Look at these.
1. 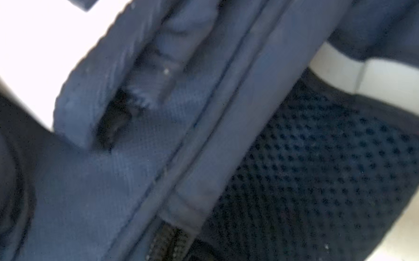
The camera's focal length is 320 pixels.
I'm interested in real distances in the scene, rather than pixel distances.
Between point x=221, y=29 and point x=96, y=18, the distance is 3.1 cm.
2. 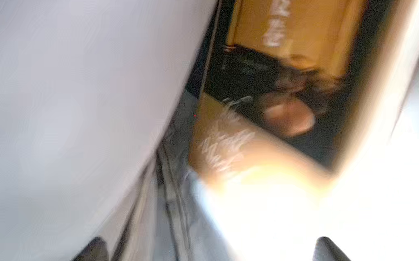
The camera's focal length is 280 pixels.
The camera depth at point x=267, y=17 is 14.1 cm.
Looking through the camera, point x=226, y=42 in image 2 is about 16.4 cm away.
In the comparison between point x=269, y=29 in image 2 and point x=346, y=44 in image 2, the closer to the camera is point x=346, y=44 in image 2.
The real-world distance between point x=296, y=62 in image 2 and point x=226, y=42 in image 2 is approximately 5.1 cm.
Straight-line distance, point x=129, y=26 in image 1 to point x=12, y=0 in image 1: 3.3 cm.
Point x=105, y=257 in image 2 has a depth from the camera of 10.4 cm.
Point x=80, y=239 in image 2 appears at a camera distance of 14.9 cm.
